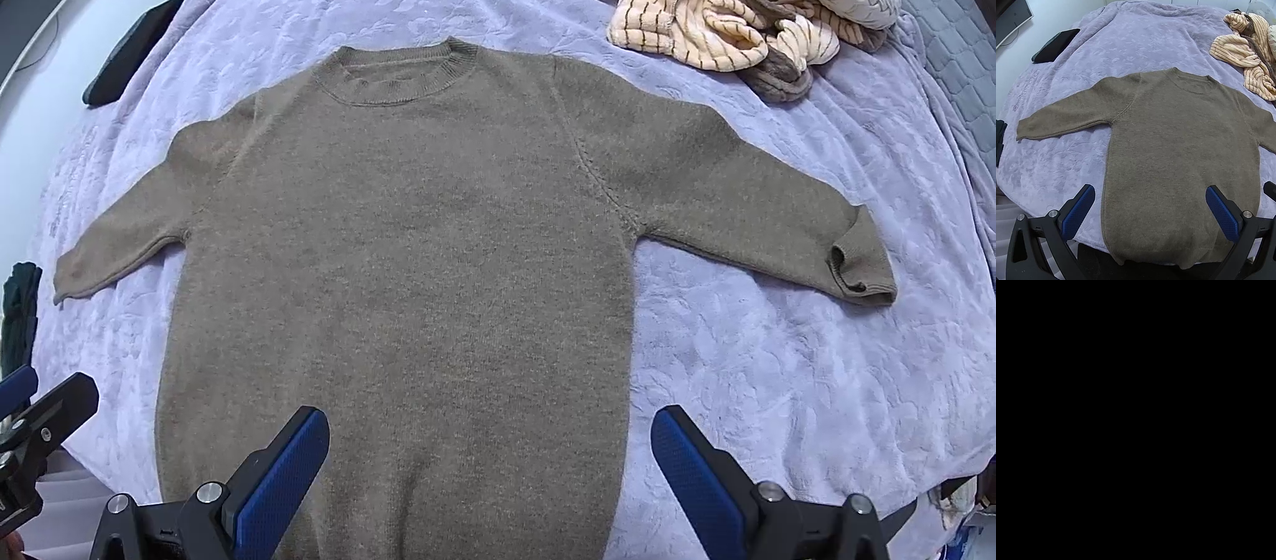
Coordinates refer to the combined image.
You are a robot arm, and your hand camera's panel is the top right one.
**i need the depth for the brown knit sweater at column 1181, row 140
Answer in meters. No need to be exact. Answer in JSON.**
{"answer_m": 0.30}

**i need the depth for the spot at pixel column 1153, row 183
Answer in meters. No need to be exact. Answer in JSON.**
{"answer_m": 0.27}

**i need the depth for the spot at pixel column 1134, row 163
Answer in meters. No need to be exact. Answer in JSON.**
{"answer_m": 0.29}

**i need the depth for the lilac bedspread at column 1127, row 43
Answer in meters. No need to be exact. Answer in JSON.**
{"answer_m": 0.46}

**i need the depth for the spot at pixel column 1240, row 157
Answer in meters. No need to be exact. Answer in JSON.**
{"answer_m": 0.27}

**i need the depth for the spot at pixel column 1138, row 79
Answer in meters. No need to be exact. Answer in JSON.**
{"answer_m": 0.38}

